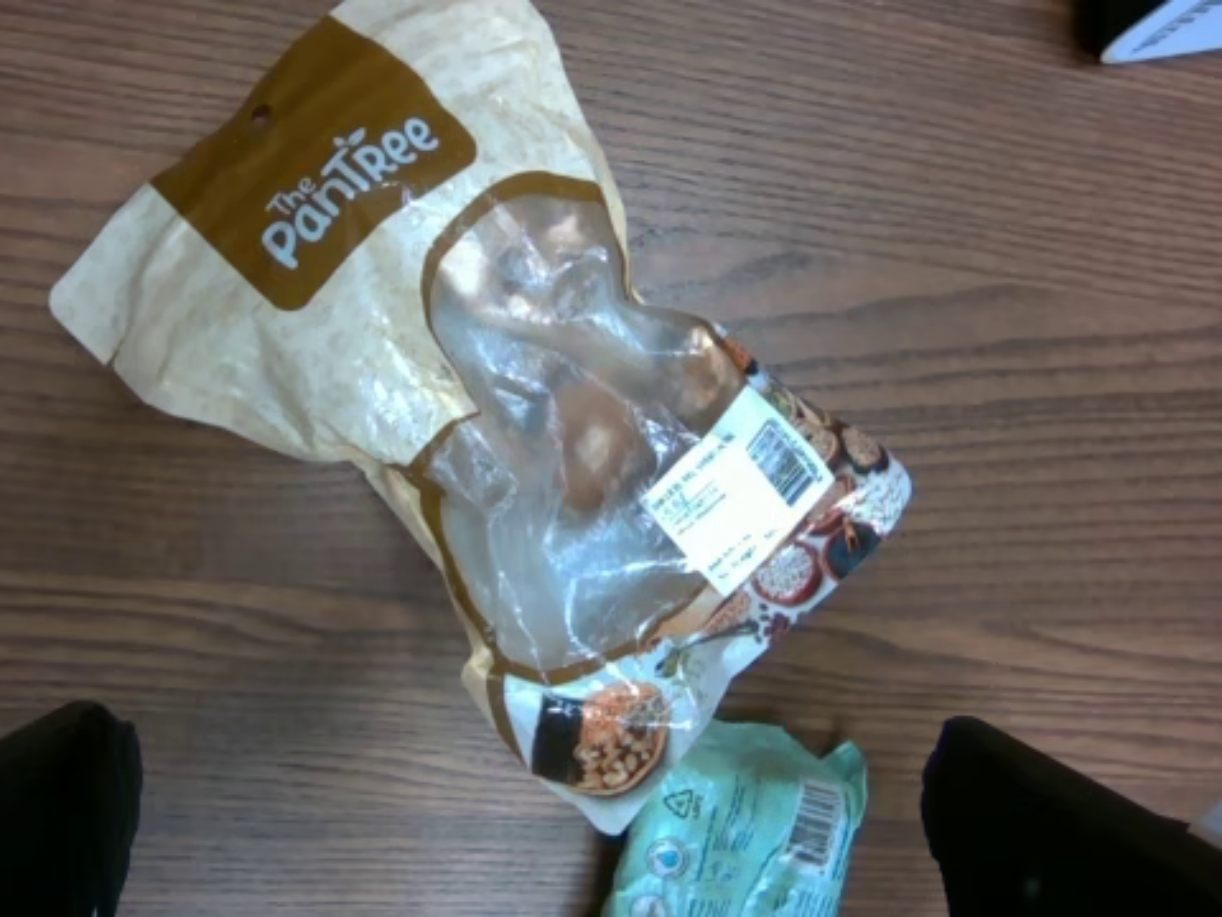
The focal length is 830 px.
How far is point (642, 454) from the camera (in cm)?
23.0
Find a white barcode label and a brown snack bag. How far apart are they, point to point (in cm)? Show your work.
White barcode label: pixel (752, 480), depth ≈ 23.2 cm
Brown snack bag: pixel (350, 291), depth ≈ 19.9 cm
Offset across the image ≈ 11.5 cm
Depth offset = 23.2 - 19.9 = 3.3 cm
Distance = √(offset across the image² + depth offset²) = √(11.5² + 3.3²) = 12.0 cm
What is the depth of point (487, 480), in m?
0.215
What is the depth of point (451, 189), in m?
0.208
